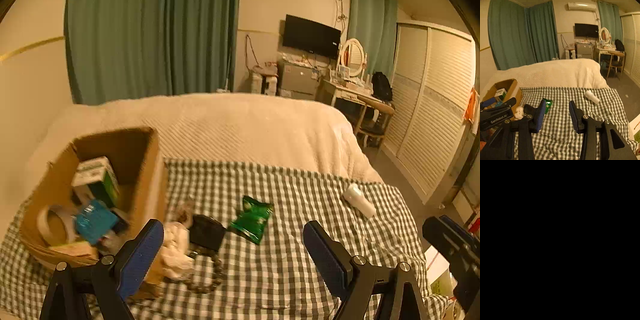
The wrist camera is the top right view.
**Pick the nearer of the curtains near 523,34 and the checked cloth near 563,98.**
the checked cloth

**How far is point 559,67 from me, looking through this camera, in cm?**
approx. 65.4 cm

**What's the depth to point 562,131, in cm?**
approx. 27.2 cm

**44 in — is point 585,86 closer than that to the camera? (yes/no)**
yes

